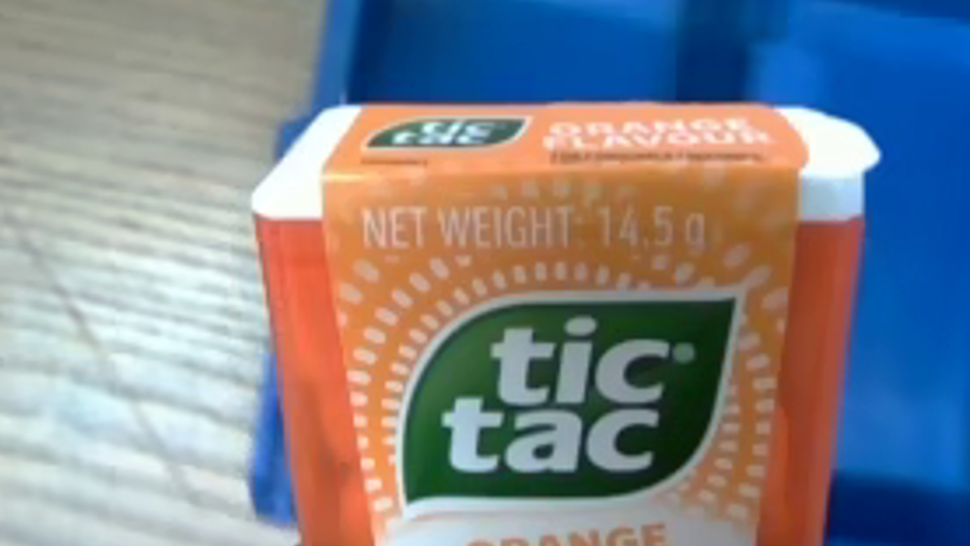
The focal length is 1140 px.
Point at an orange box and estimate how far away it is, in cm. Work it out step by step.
Position in the image: (558, 271)
Endpoints: (292, 467), (828, 467)
Apparent span = 828 - 292 = 536 px
Real span ≈ 3.5 cm
Distance = focal length × real span / apparent span = 1140 × 3.5 / 536 = 7.4 cm
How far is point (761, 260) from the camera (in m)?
0.07
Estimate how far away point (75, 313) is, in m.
0.30
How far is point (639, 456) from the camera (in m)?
0.07
